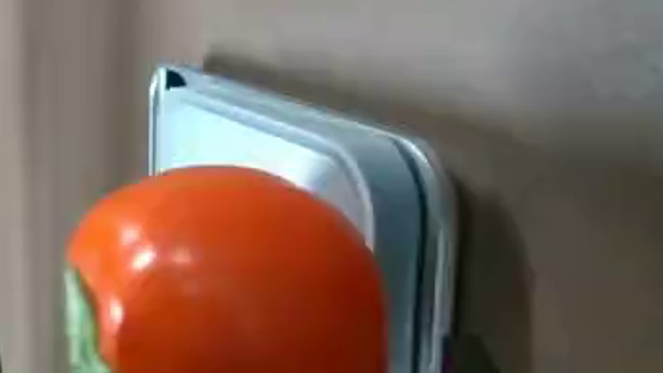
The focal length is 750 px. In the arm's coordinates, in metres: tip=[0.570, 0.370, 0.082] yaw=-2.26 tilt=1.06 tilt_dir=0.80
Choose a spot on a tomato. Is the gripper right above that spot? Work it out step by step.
Tomato: pixel (229, 337)
Where the gripper would land: (226, 340)
Error right in the image ≈ 0.015 m
Error up in the image ≈ 0.007 m
Image right, in the arm's axes = (cos(yaw), sin(yaw)) = (cos(-2.26), sin(-2.26)) = (-0.636, -0.772)
Image up, in the arm's axes = (-sin(yaw), cos(yaw)) = (0.772, -0.636)
Move = error right × image right + error up × image up = 0.015 × (-0.636, -0.772) + 0.007 × (0.772, -0.636) = (-0.004, -0.016) m
Target = tip + move = (0.570, 0.370) + (-0.004, -0.016) = (0.566, 0.354) m
Distance to move = √((-0.004)² + (-0.016)²) = 0.016 m
Lined up (within 0.02 m)? 0.016 < 0.02, so yes
